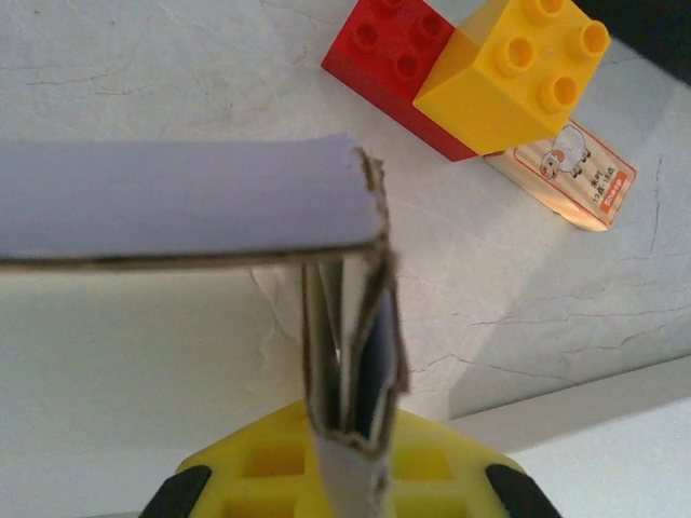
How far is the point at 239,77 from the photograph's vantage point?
0.482ft

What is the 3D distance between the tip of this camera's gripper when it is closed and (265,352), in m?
0.072

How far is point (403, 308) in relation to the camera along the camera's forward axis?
0.171 m

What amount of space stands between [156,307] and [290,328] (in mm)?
48

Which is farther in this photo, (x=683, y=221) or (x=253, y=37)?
(x=683, y=221)

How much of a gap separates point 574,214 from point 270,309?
131 millimetres

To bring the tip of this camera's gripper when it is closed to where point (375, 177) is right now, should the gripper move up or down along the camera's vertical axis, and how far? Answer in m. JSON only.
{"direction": "up", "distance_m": 0.066}

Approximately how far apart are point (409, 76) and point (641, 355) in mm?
176

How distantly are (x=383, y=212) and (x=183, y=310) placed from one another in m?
0.082

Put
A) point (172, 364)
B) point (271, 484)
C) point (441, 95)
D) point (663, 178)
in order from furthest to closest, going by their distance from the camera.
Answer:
point (663, 178) > point (172, 364) > point (441, 95) > point (271, 484)

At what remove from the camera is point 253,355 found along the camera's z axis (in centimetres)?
15.7

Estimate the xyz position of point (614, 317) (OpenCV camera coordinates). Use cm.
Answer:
(12.9, 2.7, 19.8)

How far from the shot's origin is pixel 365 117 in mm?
159

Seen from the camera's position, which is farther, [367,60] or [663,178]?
[663,178]

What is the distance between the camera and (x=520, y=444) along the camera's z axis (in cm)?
15.8

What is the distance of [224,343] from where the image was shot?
154 millimetres

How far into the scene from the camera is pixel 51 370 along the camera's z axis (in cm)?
14.1

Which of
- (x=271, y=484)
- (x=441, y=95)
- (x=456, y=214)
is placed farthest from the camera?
(x=456, y=214)

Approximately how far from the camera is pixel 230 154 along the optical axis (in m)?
0.147

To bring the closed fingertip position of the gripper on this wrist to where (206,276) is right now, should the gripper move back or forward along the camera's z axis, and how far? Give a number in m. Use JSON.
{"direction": "forward", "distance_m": 0.058}

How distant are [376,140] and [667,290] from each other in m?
0.163

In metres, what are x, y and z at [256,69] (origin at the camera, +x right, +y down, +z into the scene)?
(-0.029, -0.067, 0.148)

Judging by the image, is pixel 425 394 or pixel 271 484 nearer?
pixel 271 484

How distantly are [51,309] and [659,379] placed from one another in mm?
250

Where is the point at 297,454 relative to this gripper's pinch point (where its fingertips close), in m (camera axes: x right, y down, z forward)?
(-0.009, -0.002, -0.021)

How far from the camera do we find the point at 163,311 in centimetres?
14.8

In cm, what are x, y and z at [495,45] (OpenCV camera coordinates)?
(3.9, -5.5, 10.7)
